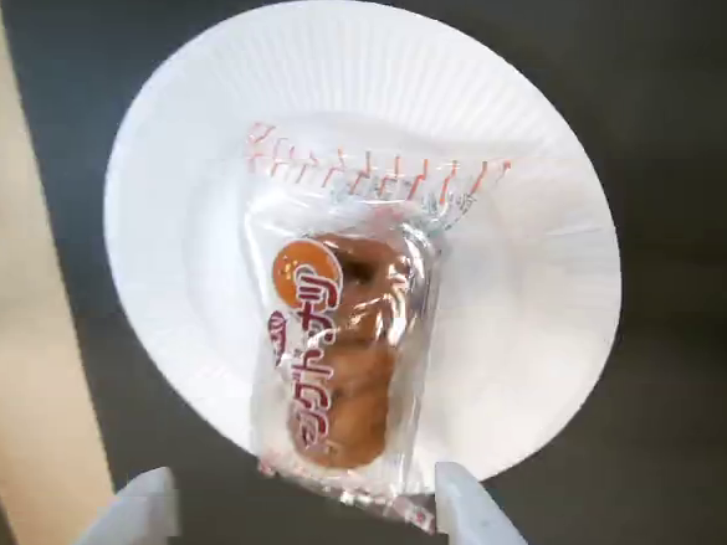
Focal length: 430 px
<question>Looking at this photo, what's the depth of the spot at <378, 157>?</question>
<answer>0.18 meters</answer>
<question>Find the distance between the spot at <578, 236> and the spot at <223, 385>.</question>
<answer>0.19 meters</answer>
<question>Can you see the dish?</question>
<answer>yes</answer>
